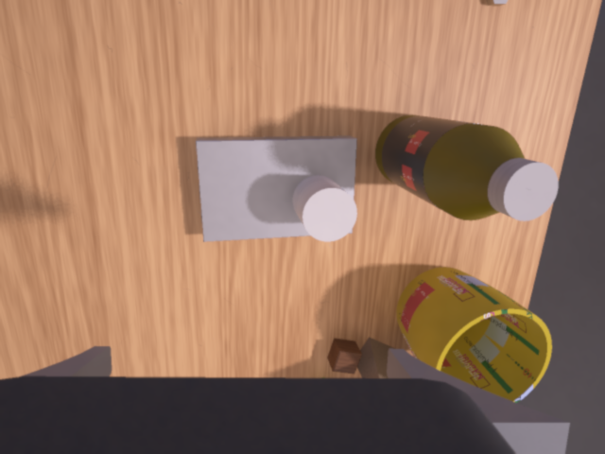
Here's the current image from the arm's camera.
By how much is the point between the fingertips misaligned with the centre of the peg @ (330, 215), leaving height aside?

6.3 centimetres

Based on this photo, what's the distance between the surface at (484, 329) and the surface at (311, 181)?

22.8 centimetres

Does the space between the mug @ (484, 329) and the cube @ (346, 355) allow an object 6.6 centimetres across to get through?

nope

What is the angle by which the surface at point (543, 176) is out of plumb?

90 degrees

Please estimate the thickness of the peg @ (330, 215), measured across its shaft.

3.8 centimetres

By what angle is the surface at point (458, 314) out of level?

89 degrees

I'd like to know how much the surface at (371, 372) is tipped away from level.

90 degrees

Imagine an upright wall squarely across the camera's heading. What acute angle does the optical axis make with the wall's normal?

68 degrees

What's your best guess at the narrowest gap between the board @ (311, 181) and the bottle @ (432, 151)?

2.2 centimetres

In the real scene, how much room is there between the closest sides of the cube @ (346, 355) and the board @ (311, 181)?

11.0 centimetres

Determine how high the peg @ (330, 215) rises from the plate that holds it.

4.2 centimetres

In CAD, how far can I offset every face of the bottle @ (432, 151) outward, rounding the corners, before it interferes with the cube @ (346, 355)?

15.4 centimetres

